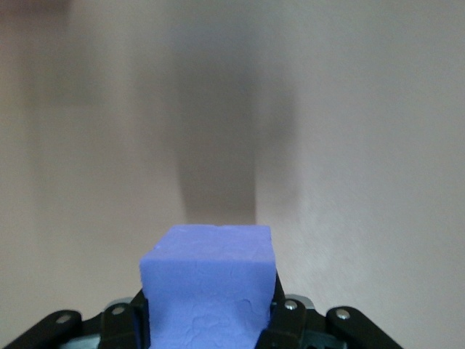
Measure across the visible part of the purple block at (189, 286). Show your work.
Actual size: about 5.7 cm
Edge pixels: (142, 286), (274, 286)
Size in pixels = 274 - 142 = 132 px
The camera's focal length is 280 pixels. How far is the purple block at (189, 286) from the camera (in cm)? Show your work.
Depth = focal length * actual size / size in pixels = 280 * 5.7 / 132 = 12.1 cm
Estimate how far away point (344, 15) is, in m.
0.226
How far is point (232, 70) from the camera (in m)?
0.241
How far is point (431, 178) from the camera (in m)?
0.226
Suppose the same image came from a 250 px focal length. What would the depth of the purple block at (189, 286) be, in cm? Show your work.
Depth = focal length * actual size / size in pixels = 250 * 5.7 / 132 = 10.8 cm
